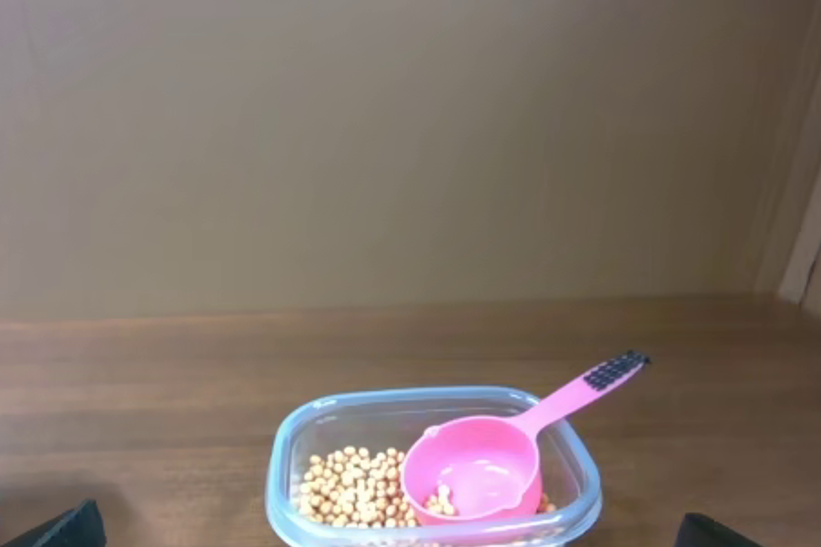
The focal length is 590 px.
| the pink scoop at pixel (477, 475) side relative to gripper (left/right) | right |
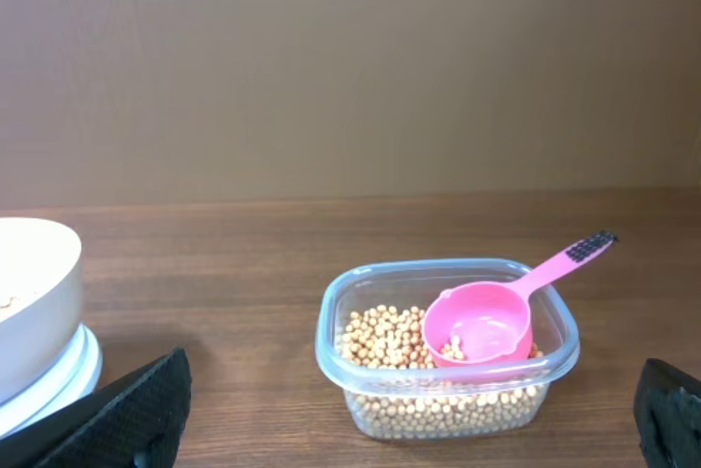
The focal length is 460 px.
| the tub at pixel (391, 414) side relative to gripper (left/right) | left |
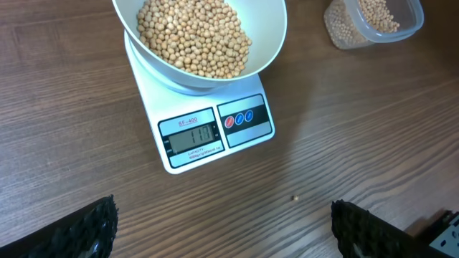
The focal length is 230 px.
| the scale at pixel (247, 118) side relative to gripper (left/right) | right |
